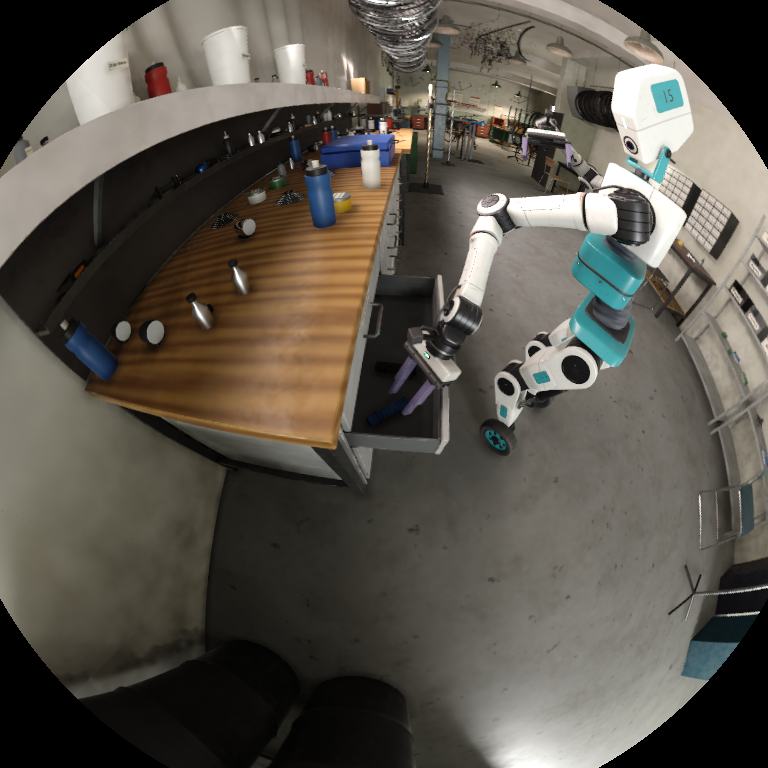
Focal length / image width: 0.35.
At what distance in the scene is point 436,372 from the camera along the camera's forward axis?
1.717ft

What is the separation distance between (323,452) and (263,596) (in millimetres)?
1067

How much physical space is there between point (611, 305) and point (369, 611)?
4.692ft

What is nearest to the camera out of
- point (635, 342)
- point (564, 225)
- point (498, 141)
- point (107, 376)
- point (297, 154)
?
point (564, 225)

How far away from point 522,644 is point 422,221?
3513mm

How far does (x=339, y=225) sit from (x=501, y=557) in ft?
4.860

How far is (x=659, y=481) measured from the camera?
1.030 m

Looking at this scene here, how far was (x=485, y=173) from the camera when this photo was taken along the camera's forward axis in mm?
3893

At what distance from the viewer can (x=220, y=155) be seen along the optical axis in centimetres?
72.3

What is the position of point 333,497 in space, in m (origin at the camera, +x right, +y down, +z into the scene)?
(-0.238, 0.535, 1.157)

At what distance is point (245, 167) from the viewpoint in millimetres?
929

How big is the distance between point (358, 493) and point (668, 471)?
2.205 m

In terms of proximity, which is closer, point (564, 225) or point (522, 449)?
point (564, 225)

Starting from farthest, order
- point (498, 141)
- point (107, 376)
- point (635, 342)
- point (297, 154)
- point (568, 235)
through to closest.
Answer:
point (498, 141) > point (568, 235) > point (635, 342) > point (297, 154) > point (107, 376)

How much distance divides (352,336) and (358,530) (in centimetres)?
97.9

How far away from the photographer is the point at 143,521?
59.8 cm

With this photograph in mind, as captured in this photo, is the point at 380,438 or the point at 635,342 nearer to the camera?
the point at 380,438

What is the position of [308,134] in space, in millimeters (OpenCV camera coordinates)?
(-625, -2066, 1438)

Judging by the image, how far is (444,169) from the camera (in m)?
3.833

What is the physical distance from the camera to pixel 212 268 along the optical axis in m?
0.601

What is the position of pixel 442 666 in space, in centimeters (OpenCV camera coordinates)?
(27.0, 130.6, 69.9)

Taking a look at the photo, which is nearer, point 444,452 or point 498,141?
point 444,452

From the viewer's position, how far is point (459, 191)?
3096 mm
